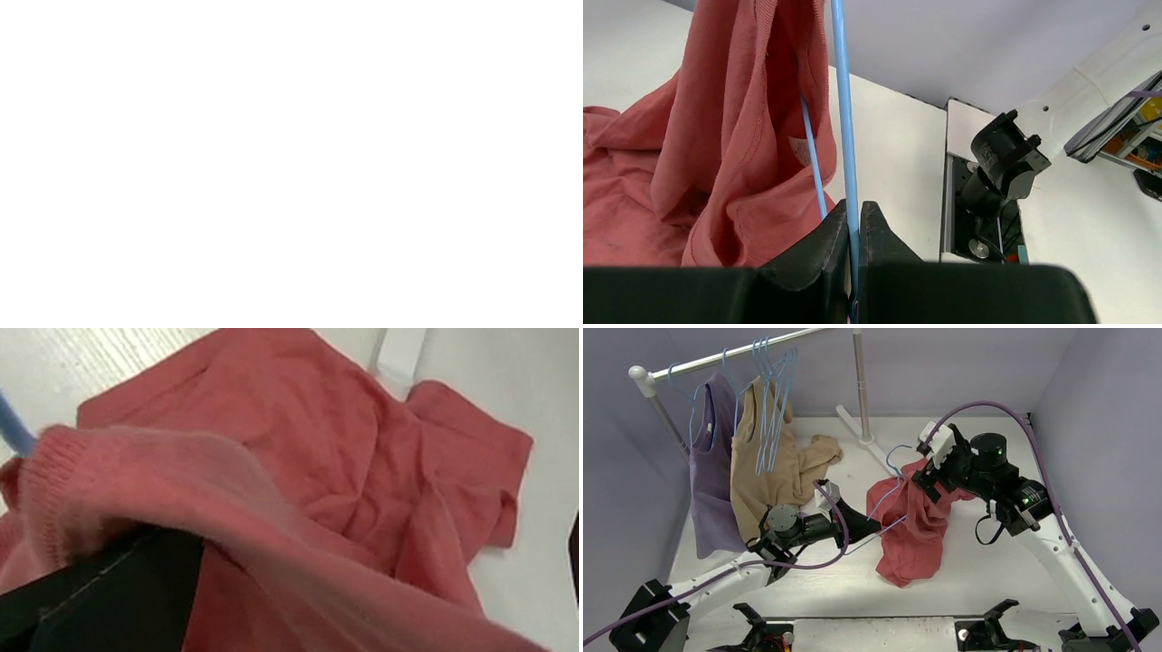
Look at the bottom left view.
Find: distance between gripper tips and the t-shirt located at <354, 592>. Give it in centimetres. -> 2.0
